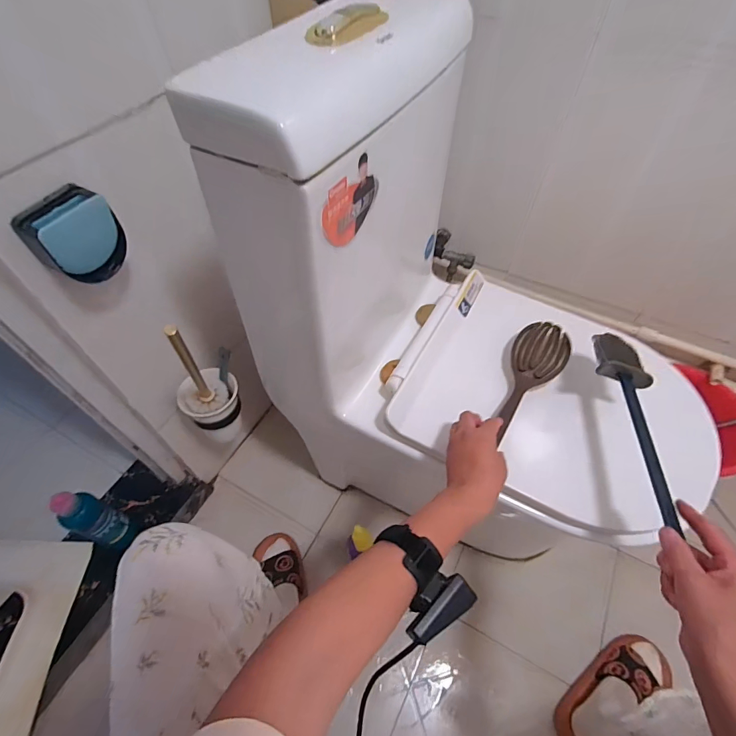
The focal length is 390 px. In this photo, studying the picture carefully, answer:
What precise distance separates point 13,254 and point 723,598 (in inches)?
29.65

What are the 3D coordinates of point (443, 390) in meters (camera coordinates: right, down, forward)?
(0.114, 0.037, 0.604)

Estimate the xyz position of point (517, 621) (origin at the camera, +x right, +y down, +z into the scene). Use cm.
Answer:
(29.6, 50.7, 76.2)

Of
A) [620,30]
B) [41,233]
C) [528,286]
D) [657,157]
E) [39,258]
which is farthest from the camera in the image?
[528,286]

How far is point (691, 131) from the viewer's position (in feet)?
2.204

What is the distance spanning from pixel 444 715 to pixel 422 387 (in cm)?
60.8

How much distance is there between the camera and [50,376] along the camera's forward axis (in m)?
0.547

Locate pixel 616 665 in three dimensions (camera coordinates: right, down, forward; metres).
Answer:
(0.434, 0.527, 0.678)

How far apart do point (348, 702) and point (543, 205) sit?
1046 mm

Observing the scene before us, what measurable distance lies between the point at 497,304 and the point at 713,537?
0.445 m

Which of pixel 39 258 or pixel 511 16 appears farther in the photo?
pixel 511 16

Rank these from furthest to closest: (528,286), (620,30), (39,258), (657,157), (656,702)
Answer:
(528,286), (657,157), (620,30), (656,702), (39,258)

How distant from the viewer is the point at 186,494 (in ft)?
2.768

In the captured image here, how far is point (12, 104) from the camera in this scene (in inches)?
14.90

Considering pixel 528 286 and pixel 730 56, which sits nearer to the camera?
pixel 730 56

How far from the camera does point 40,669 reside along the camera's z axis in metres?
0.634

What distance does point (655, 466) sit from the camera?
44.5 cm

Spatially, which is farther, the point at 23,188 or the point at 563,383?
the point at 563,383

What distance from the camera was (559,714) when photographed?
2.215ft

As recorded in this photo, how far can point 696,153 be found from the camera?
68.8cm

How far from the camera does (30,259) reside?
424 millimetres

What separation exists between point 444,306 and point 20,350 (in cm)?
62.0

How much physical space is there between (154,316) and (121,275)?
8.7 centimetres
